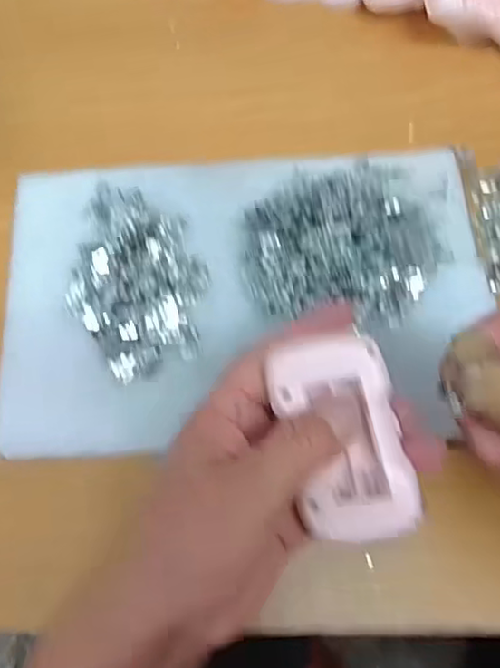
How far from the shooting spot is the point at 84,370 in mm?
368

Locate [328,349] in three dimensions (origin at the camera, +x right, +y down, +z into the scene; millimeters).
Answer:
(33, 3, 303)

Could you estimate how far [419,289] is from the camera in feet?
1.343

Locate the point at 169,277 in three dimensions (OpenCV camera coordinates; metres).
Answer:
(-0.052, -0.037, 0.389)

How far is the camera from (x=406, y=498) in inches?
11.85

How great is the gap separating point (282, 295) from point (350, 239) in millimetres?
55

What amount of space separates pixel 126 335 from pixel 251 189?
0.443ft

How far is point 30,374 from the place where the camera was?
362 millimetres

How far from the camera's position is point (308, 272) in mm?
388

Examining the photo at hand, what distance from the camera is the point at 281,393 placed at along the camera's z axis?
0.297 m

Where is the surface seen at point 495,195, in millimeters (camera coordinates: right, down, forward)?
(166, -101, 452)

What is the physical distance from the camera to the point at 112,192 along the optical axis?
0.401m

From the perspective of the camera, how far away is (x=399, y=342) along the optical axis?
0.406 m

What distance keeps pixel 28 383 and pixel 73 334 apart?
1.52 inches

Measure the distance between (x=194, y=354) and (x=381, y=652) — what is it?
870mm

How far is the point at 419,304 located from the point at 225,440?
17.8 cm

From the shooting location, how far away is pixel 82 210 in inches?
15.52
